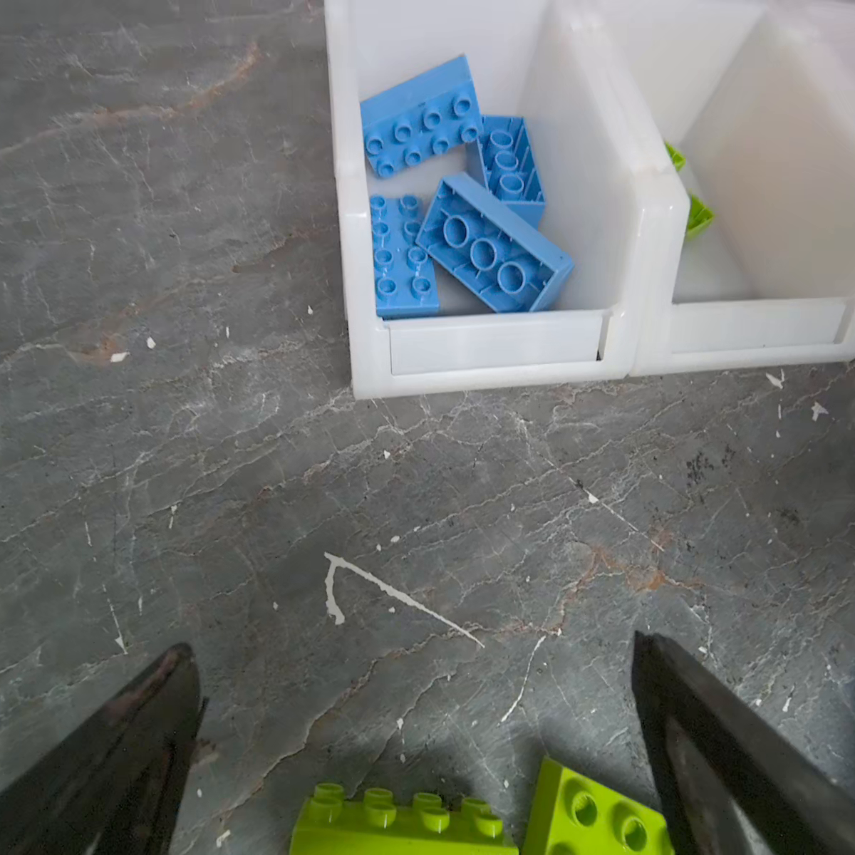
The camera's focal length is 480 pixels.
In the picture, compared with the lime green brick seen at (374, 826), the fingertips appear higher.
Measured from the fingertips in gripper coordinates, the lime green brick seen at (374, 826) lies 13 millimetres left, 73 millimetres down and 10 millimetres forward.
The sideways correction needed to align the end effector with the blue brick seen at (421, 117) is 2 millimetres right.
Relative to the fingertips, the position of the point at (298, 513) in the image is higher.
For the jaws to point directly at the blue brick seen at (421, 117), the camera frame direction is up.
